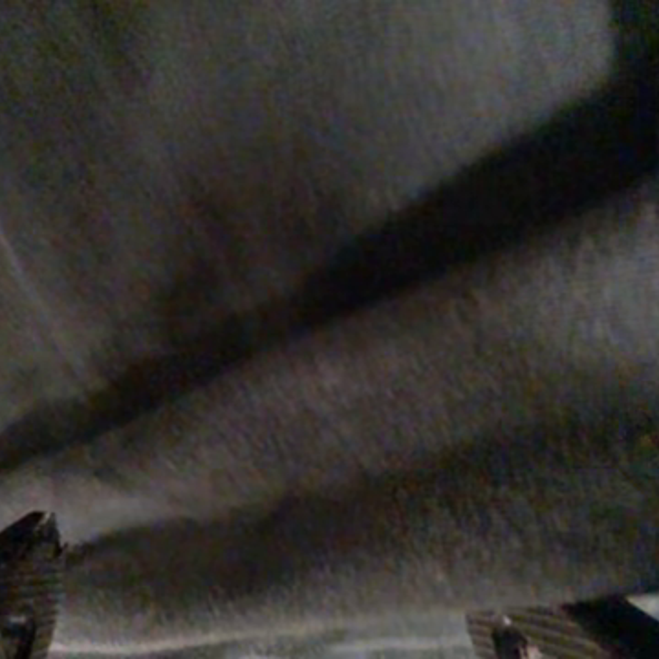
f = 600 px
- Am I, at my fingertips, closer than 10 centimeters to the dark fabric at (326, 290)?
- yep
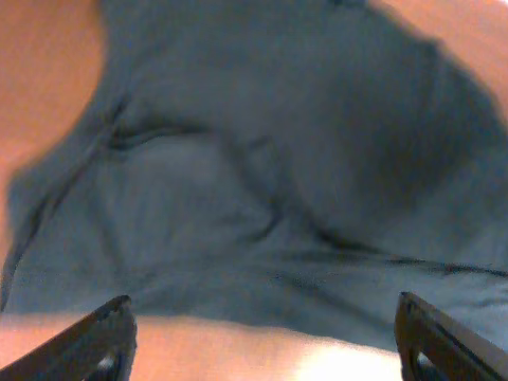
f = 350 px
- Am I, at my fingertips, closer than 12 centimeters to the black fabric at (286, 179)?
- nope
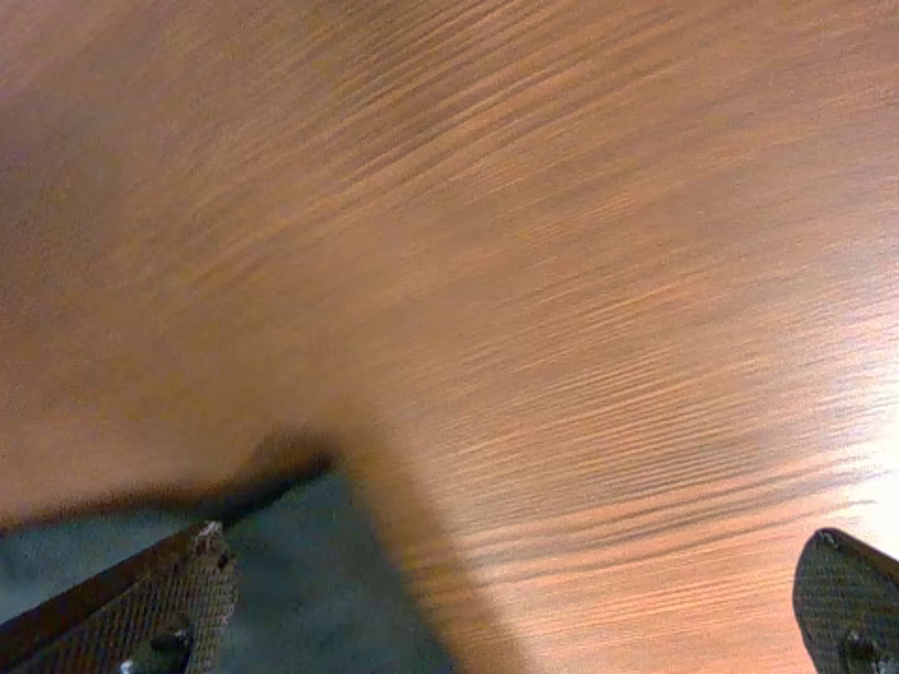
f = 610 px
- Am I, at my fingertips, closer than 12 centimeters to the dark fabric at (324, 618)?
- nope
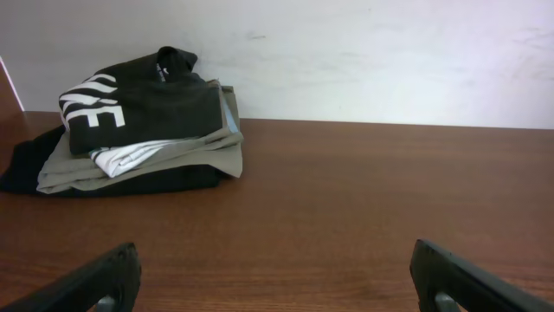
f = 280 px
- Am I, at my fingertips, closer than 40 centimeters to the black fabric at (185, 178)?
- yep
